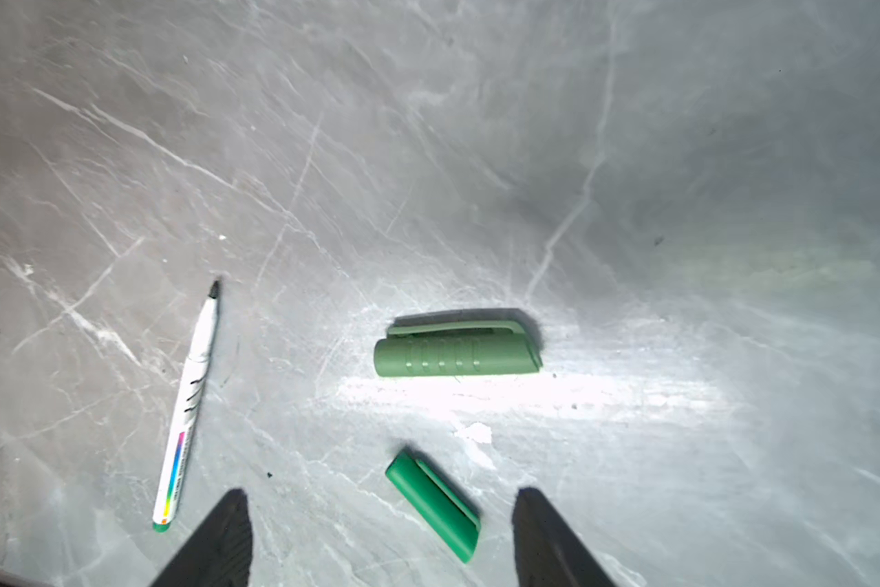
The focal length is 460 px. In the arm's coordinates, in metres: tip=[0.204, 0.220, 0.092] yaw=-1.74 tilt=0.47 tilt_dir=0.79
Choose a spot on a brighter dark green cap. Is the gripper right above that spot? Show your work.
Brighter dark green cap: pixel (434, 506)
Where the gripper would land: (465, 366)
Offset right in the picture ≈ -0.010 m
Offset up in the picture ≈ -0.056 m
Picture right, in the arm's axes = (cos(yaw), sin(yaw)) = (cos(-1.74), sin(-1.74)) = (-0.168, -0.986)
Picture up, in the arm's axes = (-sin(yaw), cos(yaw)) = (0.986, -0.168)
Move = offset right · picture right + offset up · picture up = -0.010 · (-0.168, -0.986) + (-0.056) · (0.986, -0.168) = (-0.054, 0.019) m
New position = tip + move = (0.204, 0.220) + (-0.054, 0.019) = (0.150, 0.239) m
Distance to move = √((-0.054)² + 0.019²) = 0.057 m
Lined up (within 0.02 m)? 0.057 ≥ 0.02, so no
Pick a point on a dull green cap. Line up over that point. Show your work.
Dull green cap: pixel (455, 350)
Where the gripper would land: (465, 366)
Offset right in the picture ≈ -0.004 m
Offset up in the picture ≈ 0.004 m
Picture right, in the arm's axes = (cos(yaw), sin(yaw)) = (cos(-1.74), sin(-1.74)) = (-0.168, -0.986)
Picture up, in the arm's axes = (-sin(yaw), cos(yaw)) = (0.986, -0.168)
Move = offset right · picture right + offset up · picture up = -0.004 · (-0.168, -0.986) + 0.004 · (0.986, -0.168) = (0.005, 0.003) m
New position = tip + move = (0.204, 0.220) + (0.005, 0.003) = (0.209, 0.223) m
Distance to move = √(0.005² + 0.003²) = 0.006 m
Lined up to begin with (within 0.02 m)? 0.006 < 0.02, so yes
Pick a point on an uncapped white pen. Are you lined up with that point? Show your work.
Uncapped white pen: pixel (191, 404)
Where the gripper would land: (465, 366)
Offset right in the picture ≈ -0.127 m
Offset up in the picture ≈ -0.042 m
Picture right, in the arm's axes = (cos(yaw), sin(yaw)) = (cos(-1.74), sin(-1.74)) = (-0.168, -0.986)
Picture up, in the arm's axes = (-sin(yaw), cos(yaw)) = (0.986, -0.168)
Move = offset right · picture right + offset up · picture up = -0.127 · (-0.168, -0.986) + (-0.042) · (0.986, -0.168) = (-0.020, 0.132) m
New position = tip + move = (0.204, 0.220) + (-0.020, 0.132) = (0.184, 0.352) m
Distance to move = √((-0.020)² + 0.132²) = 0.134 m
Lined up (within 0.02 m)? 0.134 ≥ 0.02, so no
